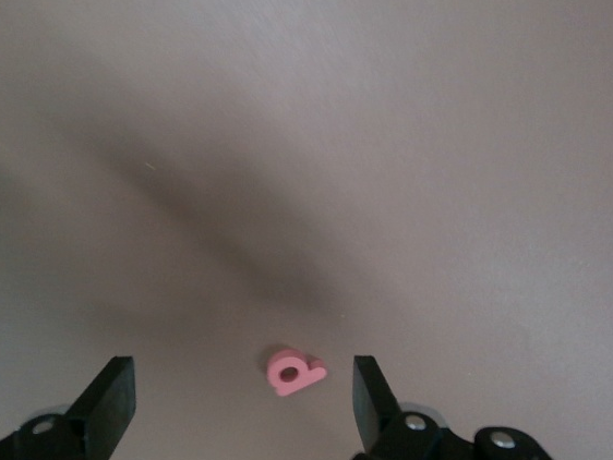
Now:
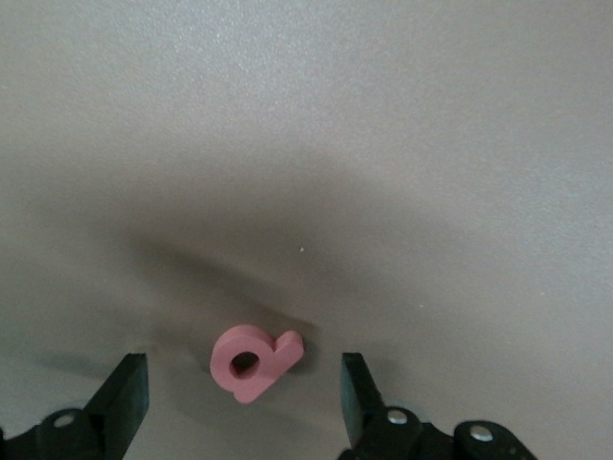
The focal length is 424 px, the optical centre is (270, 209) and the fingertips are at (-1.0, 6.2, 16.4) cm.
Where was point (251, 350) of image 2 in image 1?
[294, 366]
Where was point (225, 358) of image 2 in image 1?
[276, 368]
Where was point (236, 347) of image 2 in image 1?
[285, 363]
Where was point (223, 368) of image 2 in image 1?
[274, 373]
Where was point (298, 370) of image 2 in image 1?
[322, 381]
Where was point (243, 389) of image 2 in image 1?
[284, 387]
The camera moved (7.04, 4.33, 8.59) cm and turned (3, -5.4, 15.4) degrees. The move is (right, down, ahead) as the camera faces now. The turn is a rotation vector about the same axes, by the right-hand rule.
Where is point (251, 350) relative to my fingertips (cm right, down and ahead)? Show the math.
In image 1: (294, 366)
Lens distortion: small
Corrected for the turn = (294, 366) rotated by (-3, 5.4, -15.4) degrees = (380, 376)
Shift in x = 380 - 251 = 129 px
Pixels from centre = 380 - 270 = 110 px
Depth = (focal length * move right - pixels from centre * move ahead) / shift = (424 * 7.04 - 110 * 8.59) / 129 = (2984.96 - 944.9) / 129 = 2040.06 / 129 = 15.8 cm
Right of the camera = (x - centre x) * depth / focal length = (251 - 270) * 15.8 / 424 = -0.7 cm
Down from the camera = (y - centre y) * depth / focal length = (350 - 209) * 15.8 / 424 = 5.3 cm
From the fingertips = (right, down, depth) - fingertips = (-0.7, 5.3, 15.8) - (-1.0, 6.2, 16.4) = (0.3, -0.9, -0.6) cm
Would the fingertips close on that exact spot? maybe
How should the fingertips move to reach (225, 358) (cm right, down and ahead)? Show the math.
In image 1: (276, 368)
Lens distortion: small
Corrected for the turn = (276, 368) rotated by (-3, 5.4, -15.4) degrees = (363, 382)
Shift in x = 363 - 225 = 138 px
Pixels from centre = 363 - 270 = 93 px
Depth = (focal length * move right - pixels from centre * move ahead) / shift = (424 * 7.04 - 93 * 8.59) / 138 = (2984.96 - 798.87) / 138 = 2186.09 / 138 = 15.8 cm
Right of the camera = (x - centre x) * depth / focal length = (225 - 270) * 15.8 / 424 = -1.7 cm
Down from the camera = (y - centre y) * depth / focal length = (358 - 209) * 15.8 / 424 = 5.6 cm
From the fingertips = (right, down, depth) - fingertips = (-1.7, 5.6, 15.8) - (-1.0, 6.2, 16.4) = (-0.7, -0.6, -0.6) cm
Would the fingertips close on that exact spot? yes
